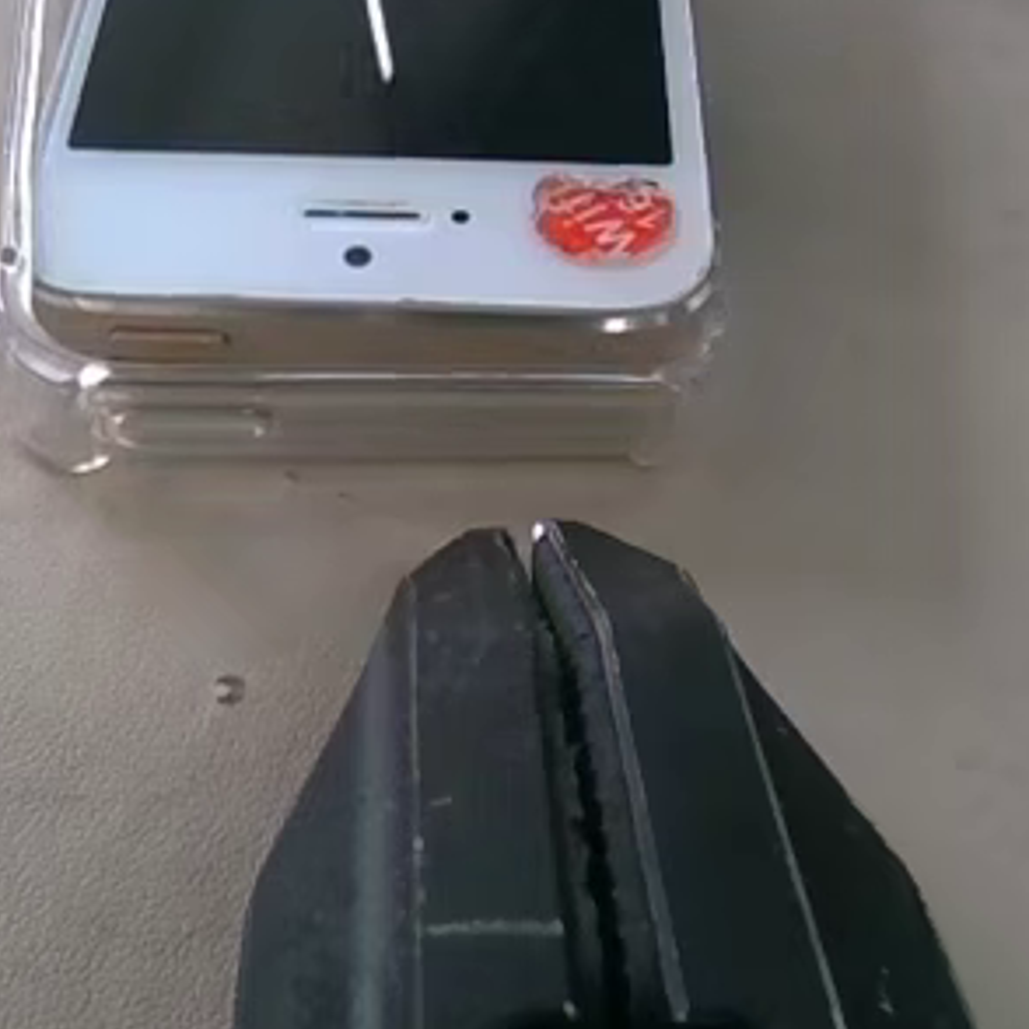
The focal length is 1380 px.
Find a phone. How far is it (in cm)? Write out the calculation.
Location: (344, 166)
Endpoints: (78, 7), (687, 7)
Span in pixels = 687 - 78 = 609 px
Real span ≈ 5.3 cm
Depth = focal length × real span / span in pixels = 1380 × 5.3 / 609 = 12.0 cm
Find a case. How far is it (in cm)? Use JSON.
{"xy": [71, 411], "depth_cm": 10.9}
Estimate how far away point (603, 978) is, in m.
0.060
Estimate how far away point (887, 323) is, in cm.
12.3
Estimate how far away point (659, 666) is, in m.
0.075
